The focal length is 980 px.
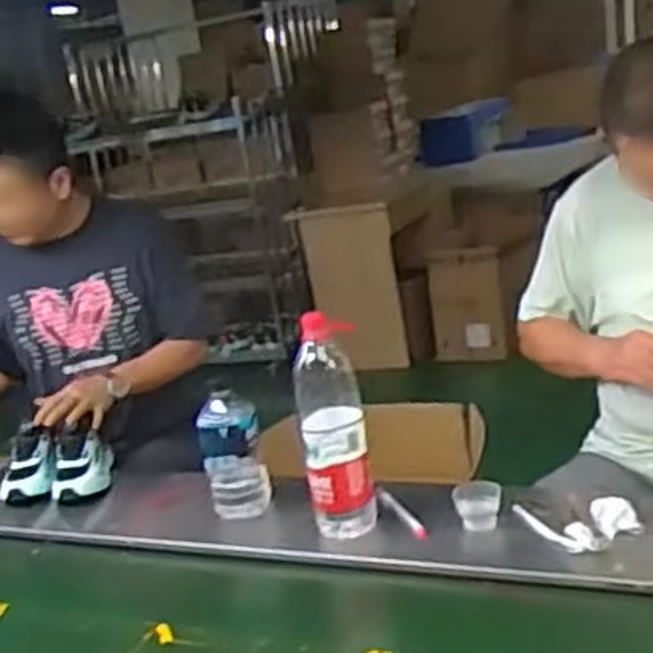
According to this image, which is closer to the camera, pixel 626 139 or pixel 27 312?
pixel 626 139

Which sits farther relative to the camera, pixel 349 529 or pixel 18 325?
pixel 18 325

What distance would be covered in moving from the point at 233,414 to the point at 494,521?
39.8 centimetres

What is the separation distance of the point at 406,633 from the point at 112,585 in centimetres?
42.5

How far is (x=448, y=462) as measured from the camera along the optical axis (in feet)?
6.643

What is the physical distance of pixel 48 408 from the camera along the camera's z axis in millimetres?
1640

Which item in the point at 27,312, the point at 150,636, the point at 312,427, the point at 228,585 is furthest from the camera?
the point at 27,312

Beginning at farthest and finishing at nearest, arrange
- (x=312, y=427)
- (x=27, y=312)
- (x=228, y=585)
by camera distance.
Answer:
(x=27, y=312)
(x=228, y=585)
(x=312, y=427)

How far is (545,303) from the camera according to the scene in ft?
5.327

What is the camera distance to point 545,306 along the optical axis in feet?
5.330

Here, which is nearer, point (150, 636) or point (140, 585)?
point (150, 636)

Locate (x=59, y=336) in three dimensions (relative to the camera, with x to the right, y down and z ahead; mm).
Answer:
(-499, 22, 1841)

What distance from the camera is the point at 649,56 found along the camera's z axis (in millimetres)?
1240

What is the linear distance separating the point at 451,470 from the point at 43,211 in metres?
0.948

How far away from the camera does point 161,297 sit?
72.48 inches

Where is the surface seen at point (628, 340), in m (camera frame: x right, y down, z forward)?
(0.434, 0.021, 1.409)

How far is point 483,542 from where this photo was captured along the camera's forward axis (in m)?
1.278

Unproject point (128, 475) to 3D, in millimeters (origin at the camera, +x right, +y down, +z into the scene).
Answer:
(-366, 275, 1787)

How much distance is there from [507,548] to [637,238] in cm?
52.7

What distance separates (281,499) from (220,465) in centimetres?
12.8

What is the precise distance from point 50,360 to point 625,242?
3.451ft

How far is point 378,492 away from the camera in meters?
1.367

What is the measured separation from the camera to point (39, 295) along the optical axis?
1797 mm
